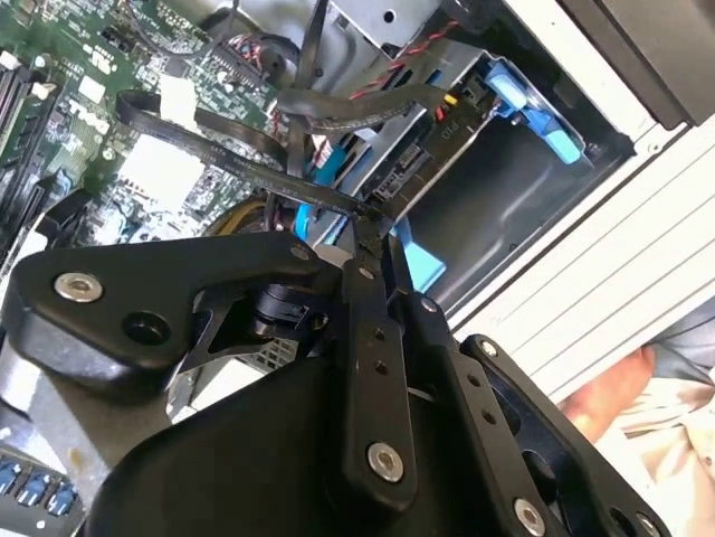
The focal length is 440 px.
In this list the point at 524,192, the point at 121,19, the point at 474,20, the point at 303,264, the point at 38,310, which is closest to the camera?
the point at 38,310

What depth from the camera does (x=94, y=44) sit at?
26.8 centimetres

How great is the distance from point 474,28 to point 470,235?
98 millimetres

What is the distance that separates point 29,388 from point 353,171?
17.1 centimetres

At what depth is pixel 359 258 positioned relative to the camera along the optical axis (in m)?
0.128

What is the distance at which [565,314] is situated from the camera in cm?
41.4

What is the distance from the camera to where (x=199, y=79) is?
279 mm

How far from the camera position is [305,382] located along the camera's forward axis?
82 mm

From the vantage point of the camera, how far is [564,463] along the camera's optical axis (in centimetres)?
8.9

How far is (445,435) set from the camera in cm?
8.3

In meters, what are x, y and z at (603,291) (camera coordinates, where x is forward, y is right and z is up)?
(0.401, 0.226, -0.022)

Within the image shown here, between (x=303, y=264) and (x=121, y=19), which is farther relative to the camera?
(x=121, y=19)

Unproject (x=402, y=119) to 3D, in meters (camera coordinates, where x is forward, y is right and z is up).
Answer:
(0.192, 0.020, 0.065)

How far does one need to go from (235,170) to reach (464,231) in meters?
0.135

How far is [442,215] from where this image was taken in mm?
263

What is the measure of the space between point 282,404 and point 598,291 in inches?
15.78

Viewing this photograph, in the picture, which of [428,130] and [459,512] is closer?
[459,512]
